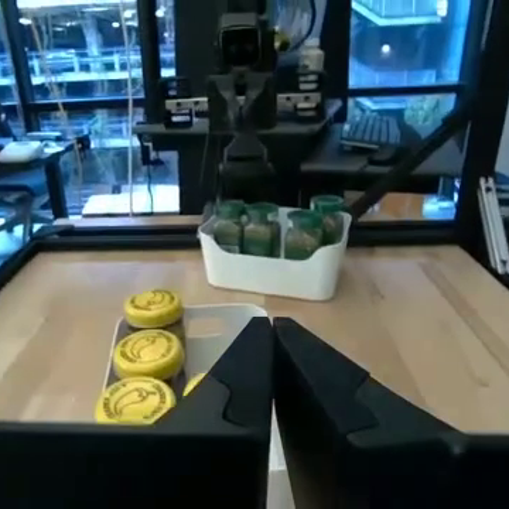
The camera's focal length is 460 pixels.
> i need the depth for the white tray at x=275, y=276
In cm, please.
60.5 centimetres
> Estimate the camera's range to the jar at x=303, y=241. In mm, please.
584 millimetres
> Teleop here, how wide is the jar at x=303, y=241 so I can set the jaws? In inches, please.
1.8 inches
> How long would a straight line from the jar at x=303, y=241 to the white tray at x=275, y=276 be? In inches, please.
2.4 inches
